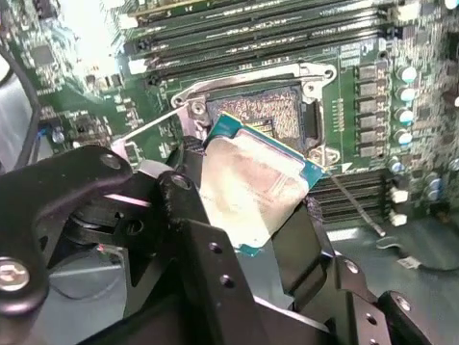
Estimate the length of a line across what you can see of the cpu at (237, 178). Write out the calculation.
Real size ≈ 4.2 cm
Opposite edges: (203, 154), (290, 215)
Apparent size = √((290 - 203)² + (215 - 154)²) = 106 px
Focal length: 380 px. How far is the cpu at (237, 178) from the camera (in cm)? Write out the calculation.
Depth = focal length × real size / apparent size = 380 × 4.2 / 106 = 15.1 cm
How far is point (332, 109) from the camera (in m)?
0.24
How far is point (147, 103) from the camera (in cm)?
24.5
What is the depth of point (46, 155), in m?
0.28
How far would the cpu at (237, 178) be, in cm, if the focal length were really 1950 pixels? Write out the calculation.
Depth = focal length × real size / apparent size = 1950 × 4.2 / 106 = 77.3 cm
